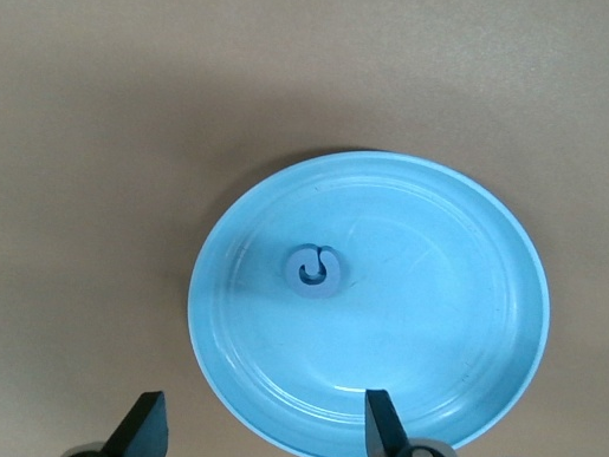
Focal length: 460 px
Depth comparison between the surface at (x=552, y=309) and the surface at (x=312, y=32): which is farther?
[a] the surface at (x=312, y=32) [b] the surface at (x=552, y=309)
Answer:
[b]
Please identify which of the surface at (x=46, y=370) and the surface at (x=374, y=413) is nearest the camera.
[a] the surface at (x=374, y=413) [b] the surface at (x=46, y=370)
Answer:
[a]
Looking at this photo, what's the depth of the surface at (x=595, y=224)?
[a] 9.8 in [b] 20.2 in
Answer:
[a]
